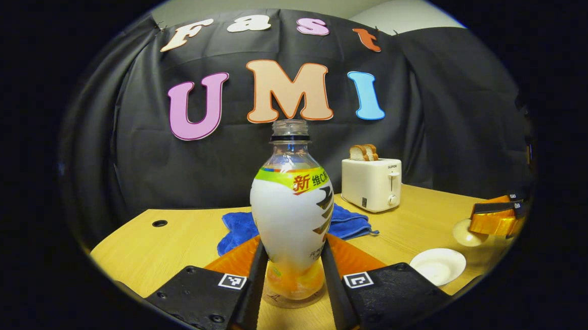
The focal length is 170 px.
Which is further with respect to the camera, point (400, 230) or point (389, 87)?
point (389, 87)

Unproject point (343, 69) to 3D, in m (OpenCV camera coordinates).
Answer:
(0.259, -0.569, 0.684)

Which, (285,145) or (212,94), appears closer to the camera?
(285,145)

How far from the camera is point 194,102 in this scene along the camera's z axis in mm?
528

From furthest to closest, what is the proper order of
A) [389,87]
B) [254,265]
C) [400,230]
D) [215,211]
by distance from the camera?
[389,87] > [215,211] > [400,230] > [254,265]

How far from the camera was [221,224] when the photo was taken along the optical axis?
1.293 ft

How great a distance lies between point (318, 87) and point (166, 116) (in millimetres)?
681

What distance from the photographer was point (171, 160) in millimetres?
510

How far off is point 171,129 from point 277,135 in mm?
643

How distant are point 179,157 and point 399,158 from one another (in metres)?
1.026

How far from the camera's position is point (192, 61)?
0.499 m

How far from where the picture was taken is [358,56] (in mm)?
677

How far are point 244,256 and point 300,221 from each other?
0.053 meters

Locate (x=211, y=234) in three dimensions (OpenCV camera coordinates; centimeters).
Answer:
(-20.5, 19.7, 33.0)

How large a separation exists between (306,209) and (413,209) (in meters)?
0.469

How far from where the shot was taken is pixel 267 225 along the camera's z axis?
0.308 feet

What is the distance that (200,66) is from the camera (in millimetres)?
512

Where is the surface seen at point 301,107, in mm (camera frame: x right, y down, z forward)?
(33, -274, 637)

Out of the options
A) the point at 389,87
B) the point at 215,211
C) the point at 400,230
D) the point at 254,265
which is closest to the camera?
the point at 254,265

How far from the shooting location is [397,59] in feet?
2.180

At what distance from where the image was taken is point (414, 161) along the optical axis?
74.0cm

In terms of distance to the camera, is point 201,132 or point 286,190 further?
point 201,132

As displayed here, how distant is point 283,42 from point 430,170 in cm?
112.8
